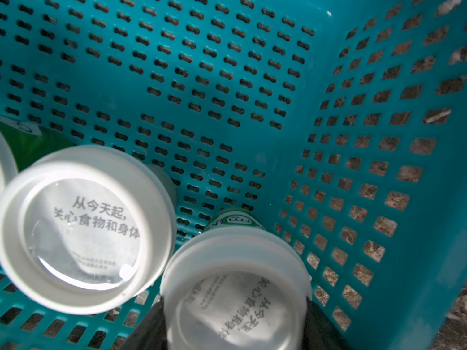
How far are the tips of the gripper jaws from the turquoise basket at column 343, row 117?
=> Approx. 113 mm
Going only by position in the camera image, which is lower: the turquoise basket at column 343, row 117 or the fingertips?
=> The fingertips
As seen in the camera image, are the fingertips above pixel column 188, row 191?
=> No
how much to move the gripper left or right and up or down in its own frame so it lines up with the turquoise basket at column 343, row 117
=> Right: 63 mm / up: 69 mm
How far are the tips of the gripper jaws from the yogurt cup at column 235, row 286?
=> Approx. 12 mm
